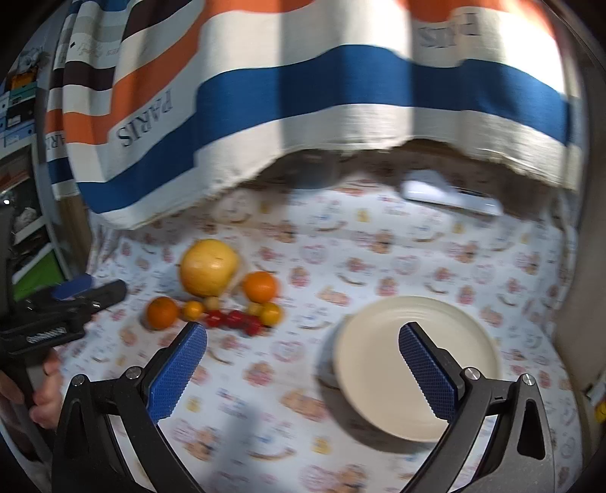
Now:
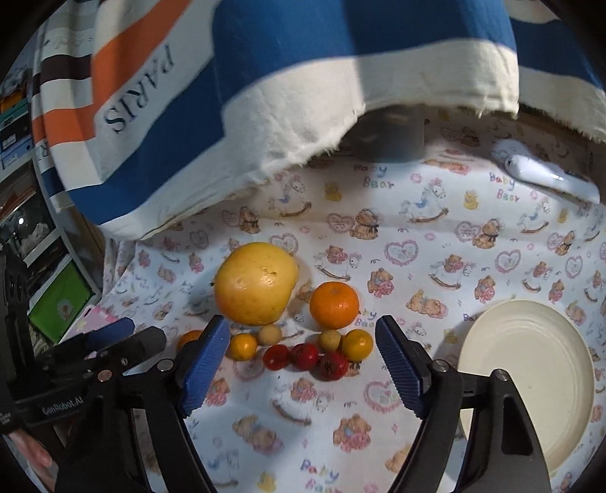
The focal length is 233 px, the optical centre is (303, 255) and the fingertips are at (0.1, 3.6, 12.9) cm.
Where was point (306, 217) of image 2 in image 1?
[247, 224]
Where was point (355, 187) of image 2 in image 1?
[280, 205]
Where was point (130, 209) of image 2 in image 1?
[125, 205]
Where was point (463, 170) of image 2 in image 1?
[359, 194]
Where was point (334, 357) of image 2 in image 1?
[251, 318]
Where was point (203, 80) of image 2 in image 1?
[186, 128]
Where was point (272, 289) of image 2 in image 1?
[216, 269]
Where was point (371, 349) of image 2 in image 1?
[280, 318]
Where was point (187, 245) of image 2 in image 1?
[162, 241]
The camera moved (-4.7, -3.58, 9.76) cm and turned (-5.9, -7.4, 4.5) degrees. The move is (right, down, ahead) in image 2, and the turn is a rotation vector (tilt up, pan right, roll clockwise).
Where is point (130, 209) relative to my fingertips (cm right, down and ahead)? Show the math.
Match in image 1: (125, 205)
Lens distortion: too large to triangulate
Depth by eye ≈ 23.0 cm
Right of the camera ≈ -21.8 cm
Down from the camera ≈ -5.8 cm
From the fingertips = (right, down, depth) - fingertips = (-21.8, -5.8, 23.0) - (0.1, 3.6, 12.9) = (-21.9, -9.4, 10.1) cm
Between the fingers? no
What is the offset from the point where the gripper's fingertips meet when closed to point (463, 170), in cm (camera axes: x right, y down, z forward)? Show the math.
Match in image 1: (359, 194)
Lens distortion: too large to triangulate
Depth by eye ≈ 16.3 cm
Right of the camera ≈ 14.4 cm
Down from the camera ≈ -7.7 cm
From the fingertips = (right, down, depth) - fingertips = (14.4, -7.7, 16.3) - (0.1, 3.6, 12.9) = (14.3, -11.3, 3.4) cm
Between the fingers? no
